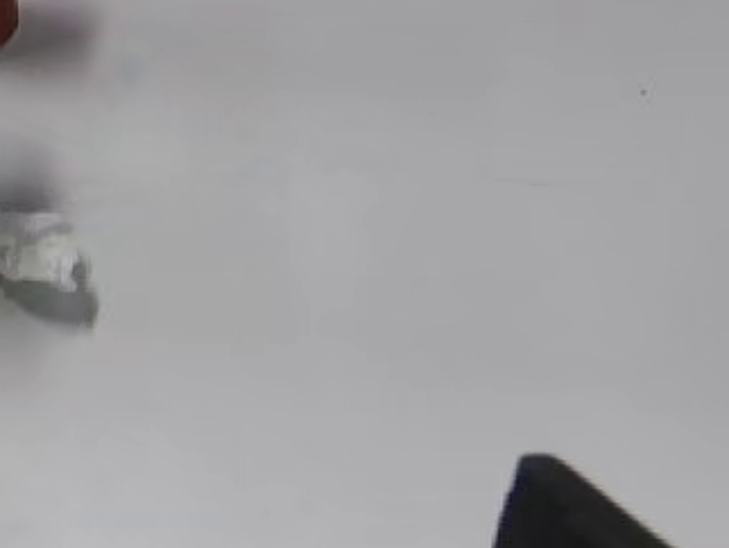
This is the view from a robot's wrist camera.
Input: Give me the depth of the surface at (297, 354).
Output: ~392 mm
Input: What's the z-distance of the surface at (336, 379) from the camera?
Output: ~387 mm
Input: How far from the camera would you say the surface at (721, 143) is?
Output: ~490 mm
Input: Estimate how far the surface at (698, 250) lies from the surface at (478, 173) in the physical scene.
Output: ~88 mm
